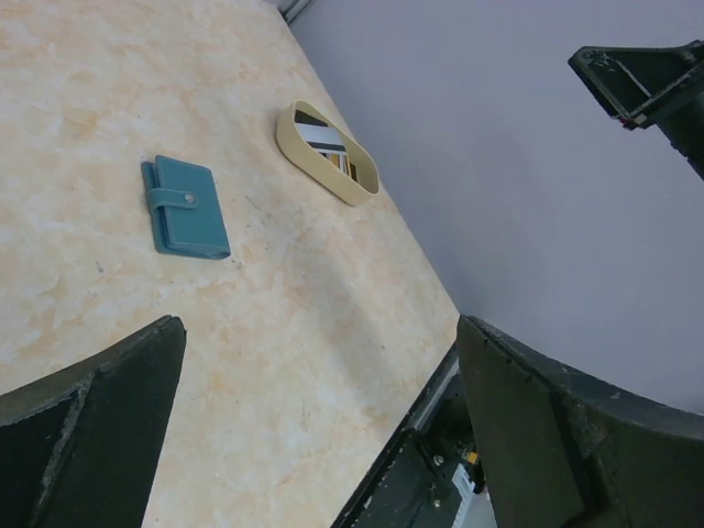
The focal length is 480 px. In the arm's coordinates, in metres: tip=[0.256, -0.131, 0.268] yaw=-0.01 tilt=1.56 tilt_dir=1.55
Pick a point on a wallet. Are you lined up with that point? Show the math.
Wallet: pixel (188, 226)
Going straight down, the gripper lands at: (49, 486)
Gap right in the image ~ 0.042 m
Gap up in the image ~ 0.242 m
Image right, in the arm's axes = (cos(yaw), sin(yaw)) = (cos(-0.01), sin(-0.01)) = (1.000, -0.010)
Image up, in the arm's axes = (-sin(yaw), cos(yaw)) = (0.010, 1.000)
Move = gap right * image right + gap up * image up = 0.042 * (1.000, -0.010) + 0.242 * (0.010, 1.000) = (0.044, 0.242) m
New position = tip + move = (0.256, -0.131) + (0.044, 0.242) = (0.300, 0.111) m
Length of the move = sqrt(0.044**2 + 0.242**2) = 0.246 m
Lined up (within 0.02 m)? 0.246 >= 0.02, so no
